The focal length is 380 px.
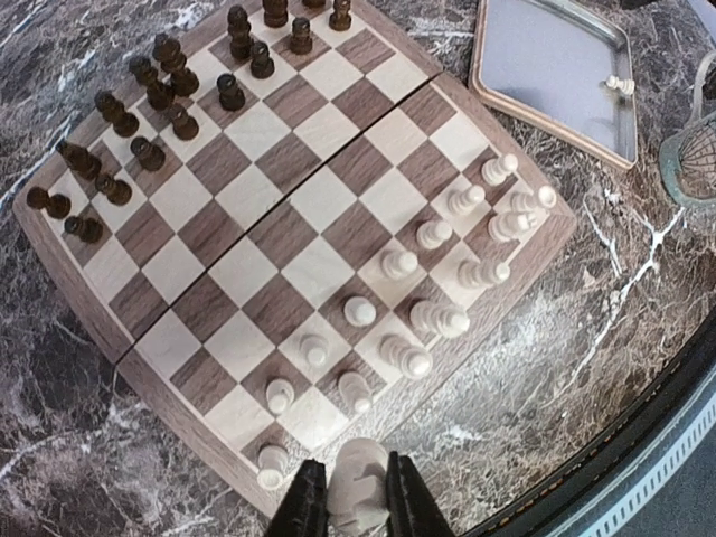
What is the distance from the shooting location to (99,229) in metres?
0.200

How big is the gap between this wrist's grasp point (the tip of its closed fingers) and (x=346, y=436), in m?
0.126

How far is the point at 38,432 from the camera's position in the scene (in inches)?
8.20

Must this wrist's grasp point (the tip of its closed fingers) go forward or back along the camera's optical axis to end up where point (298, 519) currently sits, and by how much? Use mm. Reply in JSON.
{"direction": "back", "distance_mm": 28}

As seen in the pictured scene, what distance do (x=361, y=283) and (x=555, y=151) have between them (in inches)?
7.68

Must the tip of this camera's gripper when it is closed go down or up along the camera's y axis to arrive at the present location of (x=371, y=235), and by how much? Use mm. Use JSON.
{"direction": "up", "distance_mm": 74}

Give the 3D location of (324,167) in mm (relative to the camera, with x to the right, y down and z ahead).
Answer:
(-14, -60, 219)

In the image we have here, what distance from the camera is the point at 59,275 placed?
19.7 cm

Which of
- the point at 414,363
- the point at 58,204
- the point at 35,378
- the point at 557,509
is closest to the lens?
the point at 414,363

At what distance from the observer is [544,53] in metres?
0.275

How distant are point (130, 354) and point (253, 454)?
0.094 m

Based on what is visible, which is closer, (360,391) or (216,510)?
(360,391)

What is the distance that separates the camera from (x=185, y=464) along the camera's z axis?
0.725 feet

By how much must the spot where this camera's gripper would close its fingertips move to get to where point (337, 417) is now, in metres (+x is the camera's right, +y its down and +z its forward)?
(-0.009, 0.031, 0.118)

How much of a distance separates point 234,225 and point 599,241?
0.274 m

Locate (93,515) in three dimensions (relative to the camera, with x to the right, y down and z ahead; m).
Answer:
(-0.196, 0.189, 0.208)

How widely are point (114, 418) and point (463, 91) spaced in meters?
0.328

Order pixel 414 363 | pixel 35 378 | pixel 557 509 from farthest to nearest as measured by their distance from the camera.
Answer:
pixel 557 509, pixel 35 378, pixel 414 363

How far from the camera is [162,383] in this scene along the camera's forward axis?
200 millimetres

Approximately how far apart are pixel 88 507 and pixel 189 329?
0.603ft

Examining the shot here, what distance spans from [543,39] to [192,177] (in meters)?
0.319

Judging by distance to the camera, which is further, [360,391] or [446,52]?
[446,52]

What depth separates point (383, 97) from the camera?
22.7 centimetres

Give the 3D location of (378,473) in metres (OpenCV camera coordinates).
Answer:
(0.008, 0.050, 0.086)

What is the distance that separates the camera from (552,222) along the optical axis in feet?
0.769

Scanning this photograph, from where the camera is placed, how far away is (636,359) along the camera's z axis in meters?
0.263
